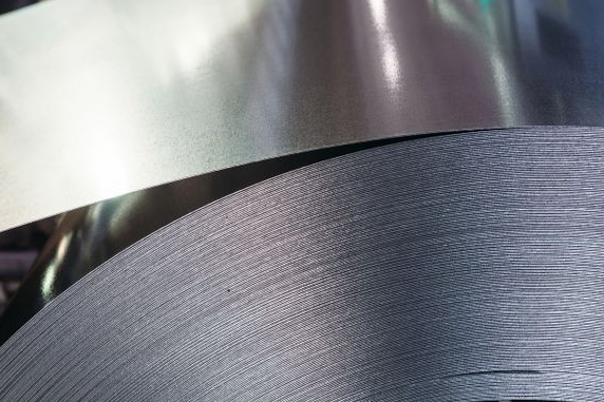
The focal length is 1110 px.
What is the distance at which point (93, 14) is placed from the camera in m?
1.51

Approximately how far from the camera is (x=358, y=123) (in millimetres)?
868

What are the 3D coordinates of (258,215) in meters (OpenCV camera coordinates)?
(-0.03, 0.01, 0.81)

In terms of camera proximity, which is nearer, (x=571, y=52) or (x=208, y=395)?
(x=208, y=395)

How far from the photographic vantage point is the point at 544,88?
0.90 meters

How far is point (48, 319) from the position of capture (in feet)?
2.63

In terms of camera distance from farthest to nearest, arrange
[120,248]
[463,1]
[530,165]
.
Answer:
[463,1], [120,248], [530,165]

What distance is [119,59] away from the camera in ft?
4.05

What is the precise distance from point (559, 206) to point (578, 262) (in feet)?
0.15

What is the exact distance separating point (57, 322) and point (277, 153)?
0.69 ft

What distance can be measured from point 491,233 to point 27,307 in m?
0.43

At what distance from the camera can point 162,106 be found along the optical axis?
103cm

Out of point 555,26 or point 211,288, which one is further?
point 555,26

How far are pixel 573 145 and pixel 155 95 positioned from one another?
43cm

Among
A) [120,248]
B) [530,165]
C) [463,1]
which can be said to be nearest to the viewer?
[530,165]

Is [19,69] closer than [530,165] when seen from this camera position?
No

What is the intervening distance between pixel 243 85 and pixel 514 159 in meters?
0.32

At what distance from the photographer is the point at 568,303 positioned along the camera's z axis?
831 mm

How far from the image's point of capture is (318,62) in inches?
41.6

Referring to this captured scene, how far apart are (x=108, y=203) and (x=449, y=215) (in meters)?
0.47

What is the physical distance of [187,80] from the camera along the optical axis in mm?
1090

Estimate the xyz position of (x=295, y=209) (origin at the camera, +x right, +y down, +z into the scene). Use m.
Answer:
(-0.01, 0.01, 0.81)

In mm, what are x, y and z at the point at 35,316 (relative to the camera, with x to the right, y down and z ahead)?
(-195, 84, 809)
